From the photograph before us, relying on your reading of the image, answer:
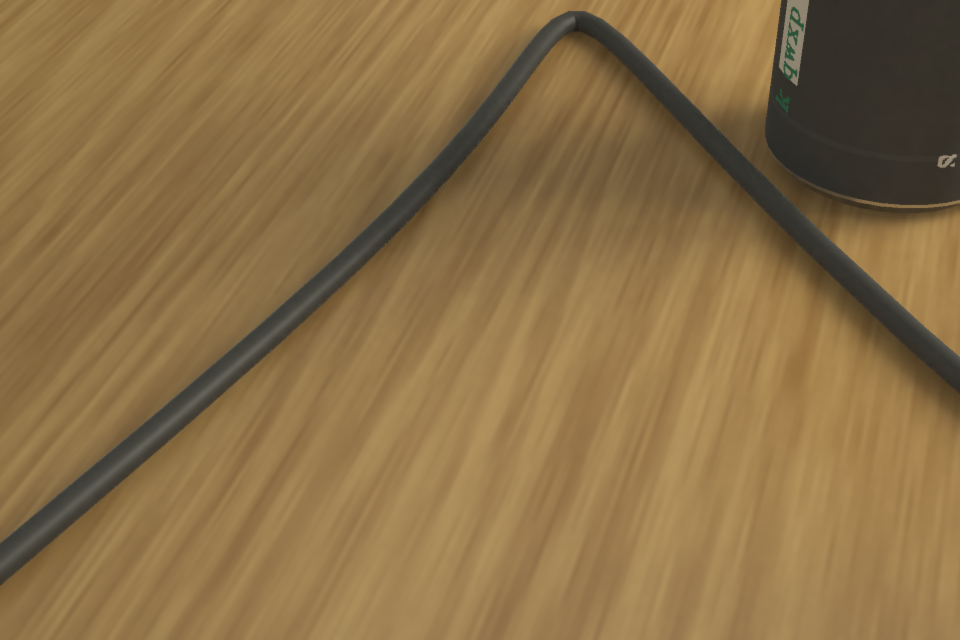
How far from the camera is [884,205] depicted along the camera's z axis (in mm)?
437

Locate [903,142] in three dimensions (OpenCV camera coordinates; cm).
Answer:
(10.7, -4.5, 42.6)

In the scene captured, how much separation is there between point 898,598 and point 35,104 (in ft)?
0.934

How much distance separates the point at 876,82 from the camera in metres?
0.419

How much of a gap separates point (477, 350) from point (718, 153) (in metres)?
0.106

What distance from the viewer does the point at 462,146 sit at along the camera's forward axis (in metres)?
0.456

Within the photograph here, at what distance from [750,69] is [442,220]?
0.125 meters

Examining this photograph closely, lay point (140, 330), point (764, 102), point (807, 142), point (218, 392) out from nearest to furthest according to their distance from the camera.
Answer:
1. point (218, 392)
2. point (140, 330)
3. point (807, 142)
4. point (764, 102)

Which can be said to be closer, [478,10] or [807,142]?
[807,142]

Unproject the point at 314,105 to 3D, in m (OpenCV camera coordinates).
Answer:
(-0.048, -0.062, 0.485)

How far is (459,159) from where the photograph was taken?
1.488 ft

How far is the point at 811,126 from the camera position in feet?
1.434

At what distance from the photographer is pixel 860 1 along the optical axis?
1.345 feet

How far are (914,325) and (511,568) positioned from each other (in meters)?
0.120

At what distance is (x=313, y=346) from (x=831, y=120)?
14.6 centimetres

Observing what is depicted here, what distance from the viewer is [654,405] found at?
1.233ft

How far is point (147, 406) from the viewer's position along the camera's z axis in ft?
1.224

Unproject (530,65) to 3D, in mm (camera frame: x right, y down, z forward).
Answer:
(15, -75, 496)

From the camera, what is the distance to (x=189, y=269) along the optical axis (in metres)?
0.417

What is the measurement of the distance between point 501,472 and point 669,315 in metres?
0.071

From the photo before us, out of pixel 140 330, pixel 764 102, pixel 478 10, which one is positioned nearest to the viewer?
pixel 140 330

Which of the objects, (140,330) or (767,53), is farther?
(767,53)
